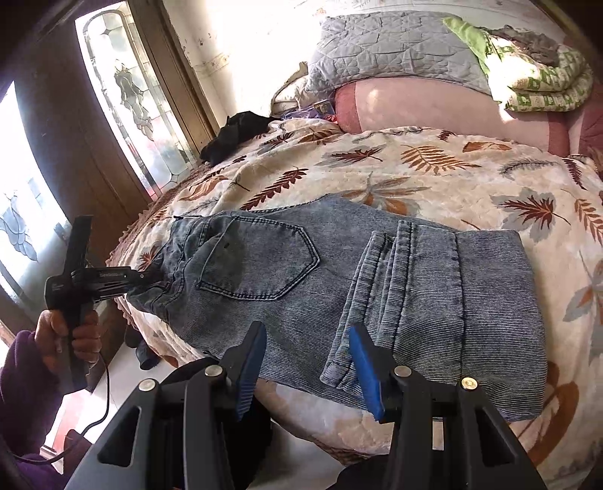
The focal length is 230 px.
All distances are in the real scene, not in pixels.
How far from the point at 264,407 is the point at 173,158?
1.31 metres

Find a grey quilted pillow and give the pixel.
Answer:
(385, 49)

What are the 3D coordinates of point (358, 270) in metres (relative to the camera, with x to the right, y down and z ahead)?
(0.051, 0.004, 0.219)

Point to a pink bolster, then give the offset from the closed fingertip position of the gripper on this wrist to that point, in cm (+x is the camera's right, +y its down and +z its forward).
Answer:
(425, 104), offset (34.6, -50.1, 35.1)

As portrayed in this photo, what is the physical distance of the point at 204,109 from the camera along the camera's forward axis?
1.06 m

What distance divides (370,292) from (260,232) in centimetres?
15.3

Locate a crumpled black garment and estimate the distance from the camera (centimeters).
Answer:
[234, 132], 77.7 centimeters

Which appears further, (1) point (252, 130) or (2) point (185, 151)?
(2) point (185, 151)

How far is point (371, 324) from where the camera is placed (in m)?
0.18

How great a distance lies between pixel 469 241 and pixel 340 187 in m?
0.24

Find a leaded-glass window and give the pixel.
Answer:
(128, 94)

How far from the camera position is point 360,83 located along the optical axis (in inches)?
22.00

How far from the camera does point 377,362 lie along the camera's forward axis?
85 millimetres

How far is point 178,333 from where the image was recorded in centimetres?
21.2

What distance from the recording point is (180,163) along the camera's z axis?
3.557 feet

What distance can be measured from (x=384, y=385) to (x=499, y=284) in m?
0.16

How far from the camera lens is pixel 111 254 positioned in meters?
0.55

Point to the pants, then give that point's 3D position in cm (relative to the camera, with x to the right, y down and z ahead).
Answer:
[340,286], at (3.2, 1.9, 21.3)

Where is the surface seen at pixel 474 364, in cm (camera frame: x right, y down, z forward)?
(12.0, 7.0, 12.1)

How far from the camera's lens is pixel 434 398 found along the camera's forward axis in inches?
2.53

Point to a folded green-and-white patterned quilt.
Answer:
[542, 78]

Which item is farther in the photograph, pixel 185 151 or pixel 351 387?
pixel 185 151
